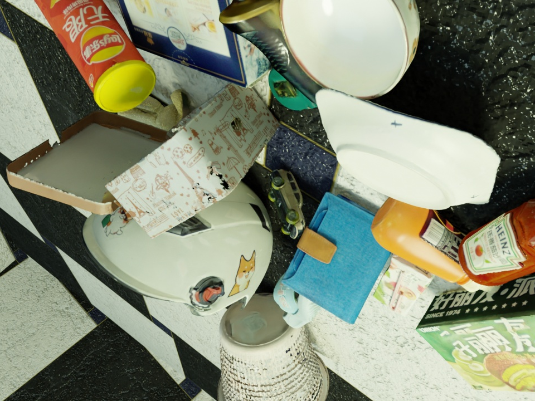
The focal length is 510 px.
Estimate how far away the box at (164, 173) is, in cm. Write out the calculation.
Opposite edges: (12, 186), (259, 96)
Actual size ≈ 30.1 cm
Size in the image = √((259 - 12)² + (186 - 96)²) = 263 px
Distance from the camera = focal length × actual size / size in the image = 510 × 30.1 / 263 = 58.4 cm
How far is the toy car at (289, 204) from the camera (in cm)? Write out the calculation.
Opposite edges: (274, 170), (299, 236)
Actual size ≈ 9.0 cm
Size in the image = √((299 - 274)² + (236 - 170)²) = 71 px
Distance from the camera = focal length × actual size / size in the image = 510 × 9.0 / 71 = 64.6 cm
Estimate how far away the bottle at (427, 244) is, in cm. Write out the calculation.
Opposite edges: (373, 218), (499, 285)
Actual size ≈ 15.1 cm
Size in the image = √((499 - 373)² + (285 - 218)²) = 143 px
Distance from the camera = focal length × actual size / size in the image = 510 × 15.1 / 143 = 53.9 cm
